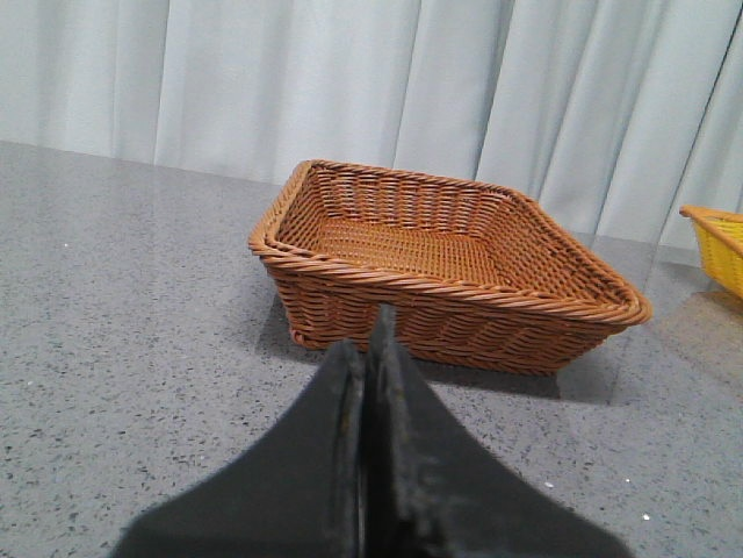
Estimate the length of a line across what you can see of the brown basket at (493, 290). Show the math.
Actual span ≈ 23.5 cm
Edge pixels: (250, 246), (637, 292)
Span in pixels = √((637 − 250)² + (292 − 246)²) = 390 px
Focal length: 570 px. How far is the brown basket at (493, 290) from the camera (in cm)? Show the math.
Depth = focal length × actual span / span in pixels = 570 × 23.5 / 390 = 34.3 cm
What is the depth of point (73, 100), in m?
0.741
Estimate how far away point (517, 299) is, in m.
0.313
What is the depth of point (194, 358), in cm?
32.5
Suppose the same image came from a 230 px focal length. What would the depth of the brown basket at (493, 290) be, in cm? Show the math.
Depth = focal length × actual span / span in pixels = 230 × 23.5 / 390 = 13.9 cm
